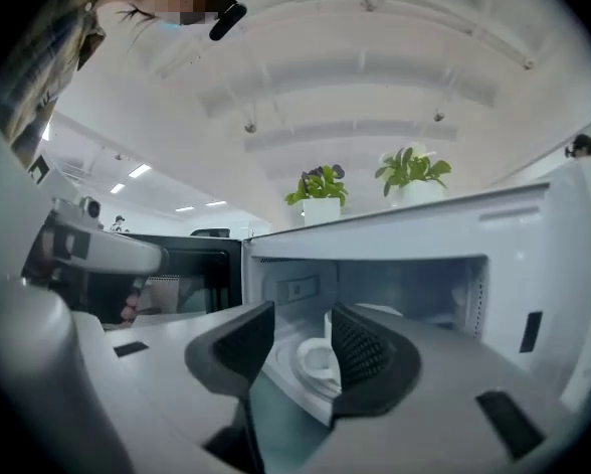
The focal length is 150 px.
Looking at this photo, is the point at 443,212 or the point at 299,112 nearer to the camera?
the point at 443,212

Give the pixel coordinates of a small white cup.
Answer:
(317, 364)

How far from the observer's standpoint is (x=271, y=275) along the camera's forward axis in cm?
28.8

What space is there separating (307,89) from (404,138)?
102.15 inches

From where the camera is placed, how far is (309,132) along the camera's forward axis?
3.010 m

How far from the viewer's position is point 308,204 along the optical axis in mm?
268

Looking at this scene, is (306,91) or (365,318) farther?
(306,91)

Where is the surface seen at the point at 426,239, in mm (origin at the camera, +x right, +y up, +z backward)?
(76, -2, -70)

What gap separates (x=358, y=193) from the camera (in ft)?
16.695

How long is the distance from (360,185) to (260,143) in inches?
134.43

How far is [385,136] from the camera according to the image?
2.820 m

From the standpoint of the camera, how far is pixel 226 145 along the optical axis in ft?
9.412

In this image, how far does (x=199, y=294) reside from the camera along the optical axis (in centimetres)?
22.9

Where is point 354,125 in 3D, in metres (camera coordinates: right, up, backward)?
(1.265, 2.450, -2.696)

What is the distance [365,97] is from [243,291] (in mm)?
3418

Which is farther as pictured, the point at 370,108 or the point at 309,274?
the point at 370,108

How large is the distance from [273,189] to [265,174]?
0.662m

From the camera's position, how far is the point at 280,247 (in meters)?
0.186
